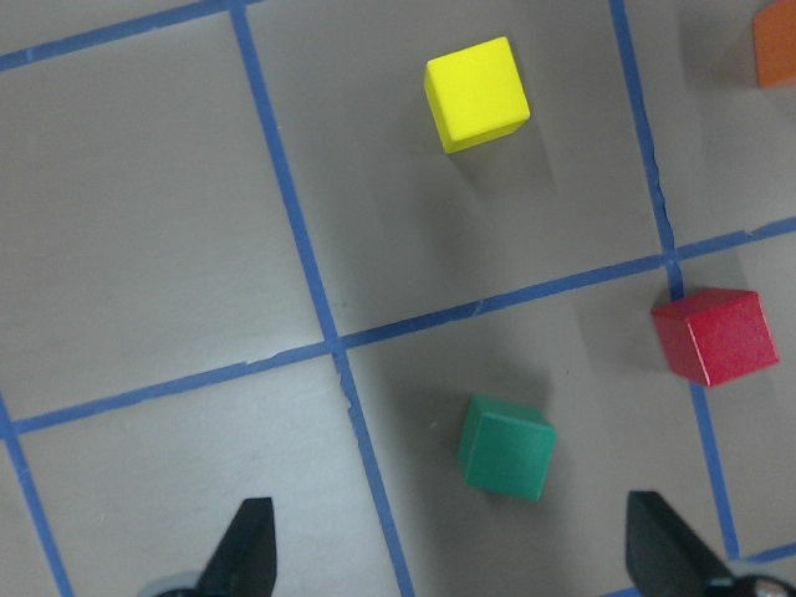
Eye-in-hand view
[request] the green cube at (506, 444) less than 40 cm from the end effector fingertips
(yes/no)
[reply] yes
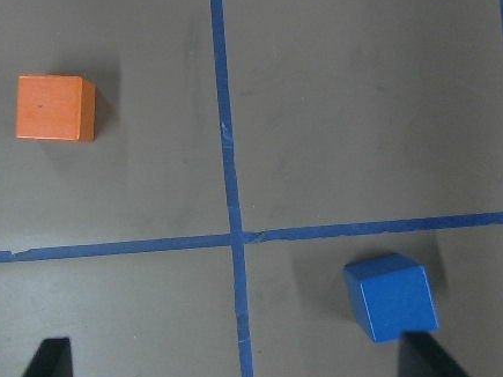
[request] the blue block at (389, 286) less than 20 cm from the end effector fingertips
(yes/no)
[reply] no
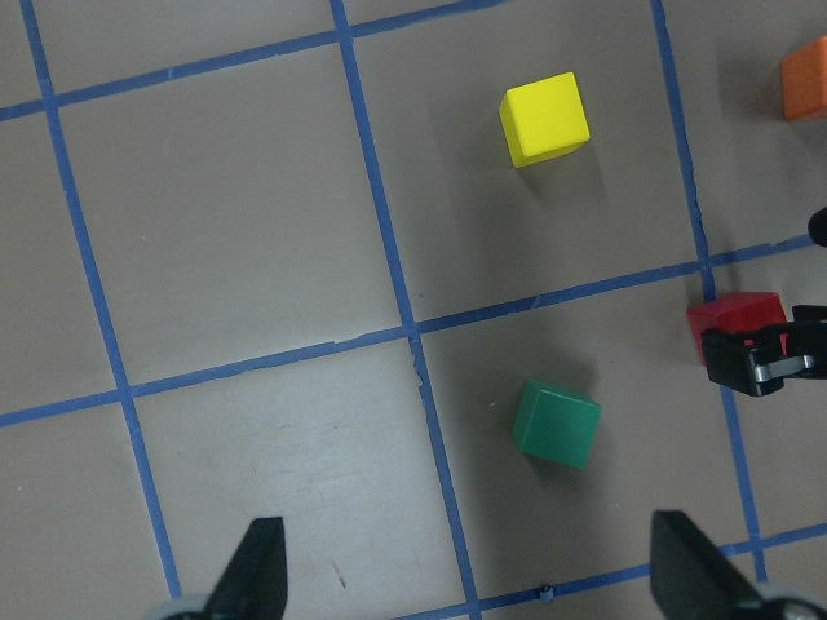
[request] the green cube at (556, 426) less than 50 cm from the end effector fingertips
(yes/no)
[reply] yes
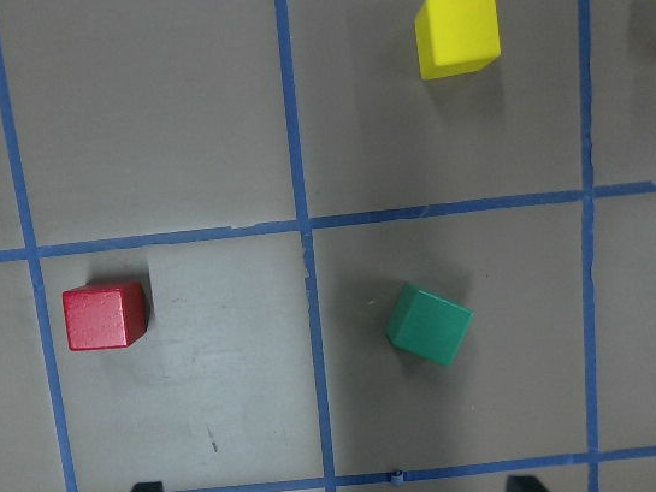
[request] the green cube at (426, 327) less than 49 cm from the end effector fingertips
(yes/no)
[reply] yes
